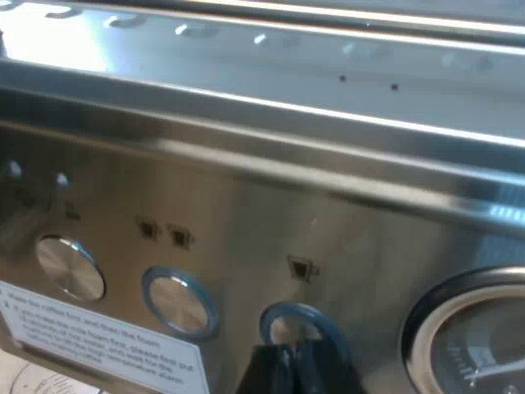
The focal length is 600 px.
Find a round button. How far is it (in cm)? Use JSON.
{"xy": [68, 264], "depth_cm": 14.3}
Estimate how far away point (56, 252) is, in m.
0.142
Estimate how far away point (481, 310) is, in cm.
10.1
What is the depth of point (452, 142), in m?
0.086
